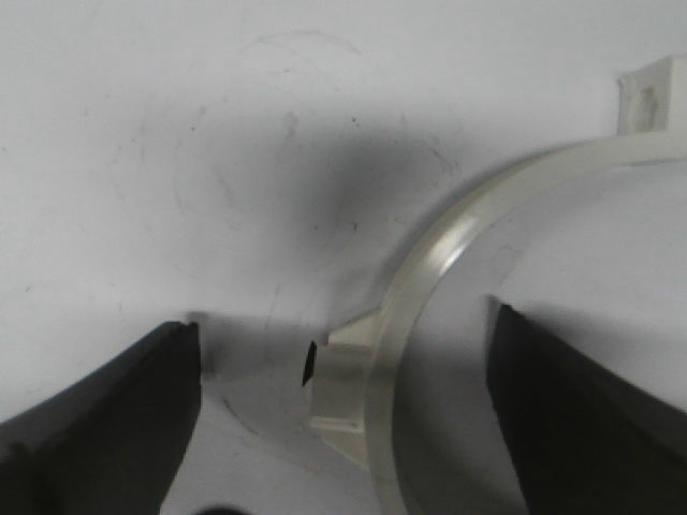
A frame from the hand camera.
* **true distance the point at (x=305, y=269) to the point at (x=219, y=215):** 2.5 centimeters
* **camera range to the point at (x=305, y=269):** 13.0 centimeters
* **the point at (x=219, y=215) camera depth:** 13.0 centimeters
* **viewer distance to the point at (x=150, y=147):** 13.0 centimeters
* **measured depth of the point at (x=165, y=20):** 12.8 centimeters
